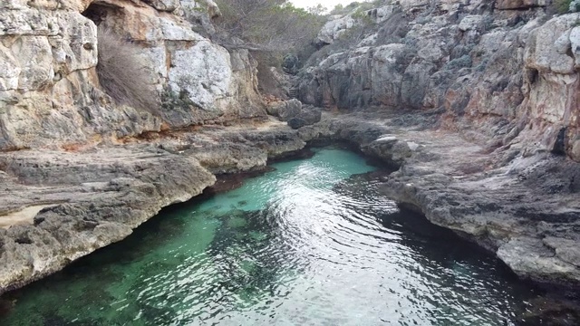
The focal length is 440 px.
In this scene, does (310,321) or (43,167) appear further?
(43,167)

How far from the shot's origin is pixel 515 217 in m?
11.9

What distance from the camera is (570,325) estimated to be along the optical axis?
9133 millimetres

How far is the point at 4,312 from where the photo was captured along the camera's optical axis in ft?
31.8

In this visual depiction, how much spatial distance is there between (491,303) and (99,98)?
16.6 meters

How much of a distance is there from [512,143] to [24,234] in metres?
16.0

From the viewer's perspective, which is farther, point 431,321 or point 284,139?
point 284,139

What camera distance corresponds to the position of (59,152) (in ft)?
51.1

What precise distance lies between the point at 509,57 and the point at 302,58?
32.5 meters

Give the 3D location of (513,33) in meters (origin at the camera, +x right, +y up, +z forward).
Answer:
(11.32, 6.59, 22.27)

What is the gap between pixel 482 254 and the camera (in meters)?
12.4

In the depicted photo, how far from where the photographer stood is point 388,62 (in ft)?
98.5

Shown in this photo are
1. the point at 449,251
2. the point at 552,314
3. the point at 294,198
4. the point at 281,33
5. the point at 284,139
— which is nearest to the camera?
the point at 552,314

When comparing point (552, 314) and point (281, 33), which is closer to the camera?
point (552, 314)

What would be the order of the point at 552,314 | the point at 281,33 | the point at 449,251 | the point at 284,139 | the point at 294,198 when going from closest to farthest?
the point at 552,314 → the point at 449,251 → the point at 294,198 → the point at 284,139 → the point at 281,33

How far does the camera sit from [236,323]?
970cm

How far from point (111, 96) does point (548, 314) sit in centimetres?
1851

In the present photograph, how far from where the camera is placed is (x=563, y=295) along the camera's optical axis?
33.1ft

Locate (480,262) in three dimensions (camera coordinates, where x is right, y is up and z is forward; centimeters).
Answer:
(523, -272, 1205)

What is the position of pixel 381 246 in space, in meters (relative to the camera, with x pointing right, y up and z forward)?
(2.79, -2.57, 13.47)

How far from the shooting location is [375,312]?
33.1 feet

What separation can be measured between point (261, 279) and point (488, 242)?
6457 millimetres

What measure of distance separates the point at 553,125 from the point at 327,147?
647 inches
